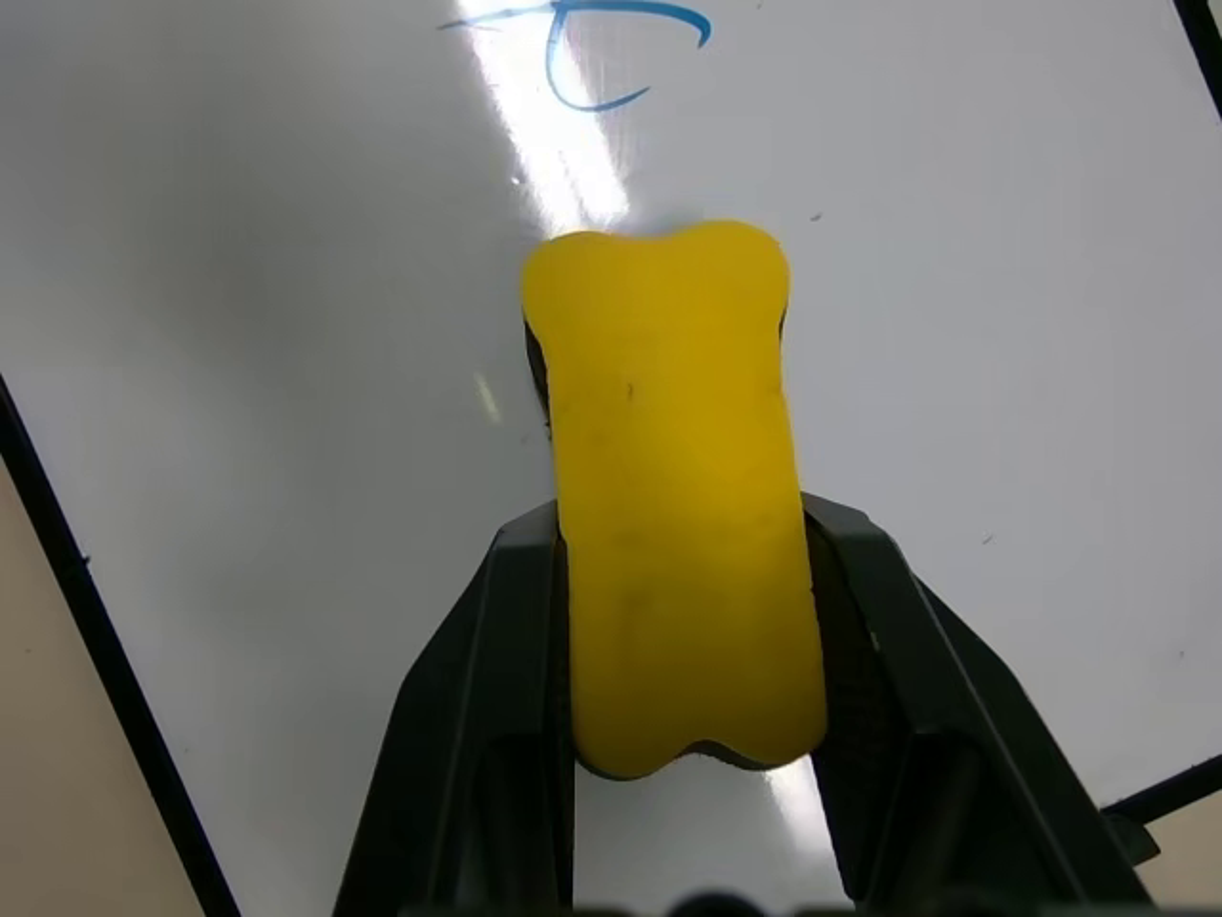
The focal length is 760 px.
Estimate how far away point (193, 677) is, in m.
0.12
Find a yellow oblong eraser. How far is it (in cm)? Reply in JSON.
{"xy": [694, 629], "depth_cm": 7.7}
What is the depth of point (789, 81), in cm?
12.3
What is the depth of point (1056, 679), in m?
0.13
